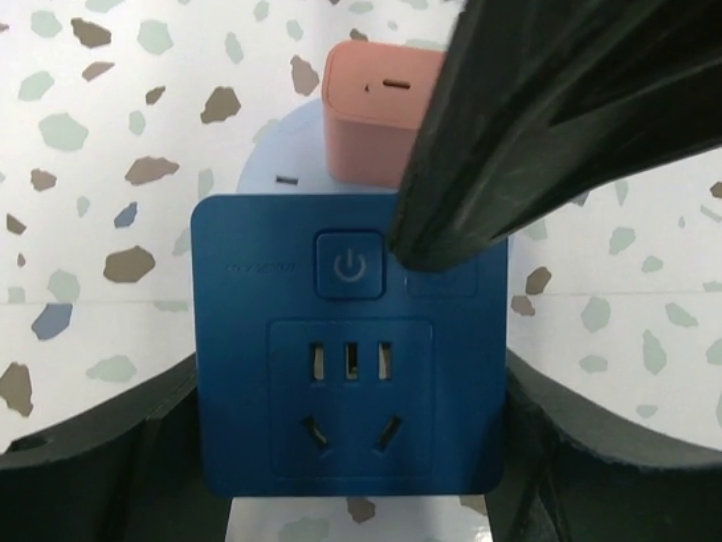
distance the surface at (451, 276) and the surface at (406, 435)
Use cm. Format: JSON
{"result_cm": 3.1}
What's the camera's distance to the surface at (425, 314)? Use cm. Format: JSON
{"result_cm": 9.7}
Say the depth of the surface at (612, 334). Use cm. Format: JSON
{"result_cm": 20.2}
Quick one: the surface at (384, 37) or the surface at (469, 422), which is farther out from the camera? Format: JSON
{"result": "surface at (384, 37)"}
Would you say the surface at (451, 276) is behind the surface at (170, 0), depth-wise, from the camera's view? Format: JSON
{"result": false}
